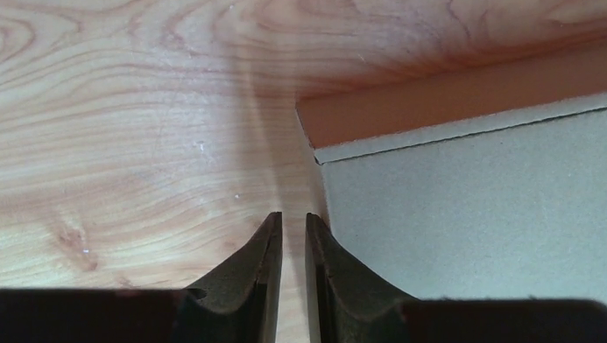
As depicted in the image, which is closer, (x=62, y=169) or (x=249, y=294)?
(x=249, y=294)

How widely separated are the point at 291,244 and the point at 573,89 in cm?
13.4

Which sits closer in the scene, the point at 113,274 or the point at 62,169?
the point at 62,169

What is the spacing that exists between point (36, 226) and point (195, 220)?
7.6 centimetres

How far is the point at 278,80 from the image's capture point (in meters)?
0.161

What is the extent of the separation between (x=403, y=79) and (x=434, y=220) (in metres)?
0.068

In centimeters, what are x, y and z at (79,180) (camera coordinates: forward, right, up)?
(17.1, -10.3, -0.4)

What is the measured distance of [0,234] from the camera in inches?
7.01

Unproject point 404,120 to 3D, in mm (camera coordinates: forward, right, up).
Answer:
(125, 33, 17)

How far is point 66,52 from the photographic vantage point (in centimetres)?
14.8

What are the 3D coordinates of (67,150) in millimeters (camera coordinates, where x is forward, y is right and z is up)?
(165, -104, 9)

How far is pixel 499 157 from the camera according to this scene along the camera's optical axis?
120mm

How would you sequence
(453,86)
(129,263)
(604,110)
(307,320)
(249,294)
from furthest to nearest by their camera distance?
(307,320), (129,263), (453,86), (604,110), (249,294)

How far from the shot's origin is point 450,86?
14.8 centimetres

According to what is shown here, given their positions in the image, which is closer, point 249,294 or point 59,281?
point 249,294

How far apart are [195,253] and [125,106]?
0.080m

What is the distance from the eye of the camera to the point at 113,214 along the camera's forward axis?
0.588ft

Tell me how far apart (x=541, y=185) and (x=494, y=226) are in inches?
0.78

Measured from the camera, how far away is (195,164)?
173 mm

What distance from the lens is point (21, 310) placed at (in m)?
0.032

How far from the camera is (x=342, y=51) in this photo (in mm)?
158

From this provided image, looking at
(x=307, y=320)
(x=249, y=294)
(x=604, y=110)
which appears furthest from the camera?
(x=307, y=320)

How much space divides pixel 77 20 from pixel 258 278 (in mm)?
129
